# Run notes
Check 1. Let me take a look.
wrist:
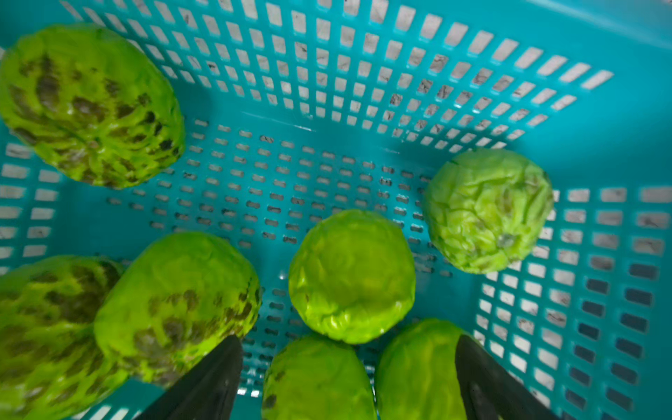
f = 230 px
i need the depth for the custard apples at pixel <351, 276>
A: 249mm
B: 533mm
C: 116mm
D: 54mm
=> C
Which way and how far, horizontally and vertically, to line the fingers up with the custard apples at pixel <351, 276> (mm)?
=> right: 4mm, up: 10mm
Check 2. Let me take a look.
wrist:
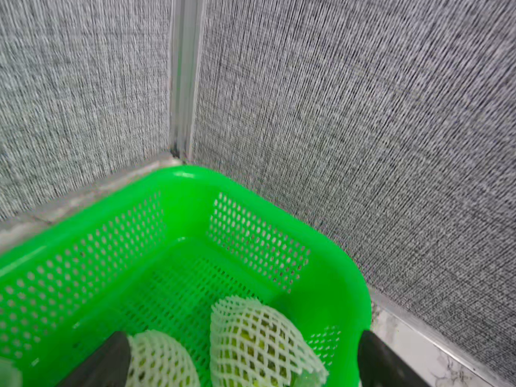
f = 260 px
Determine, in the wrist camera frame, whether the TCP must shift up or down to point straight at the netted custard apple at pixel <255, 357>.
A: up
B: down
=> B
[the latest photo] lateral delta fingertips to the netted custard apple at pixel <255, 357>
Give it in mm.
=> right: 13mm
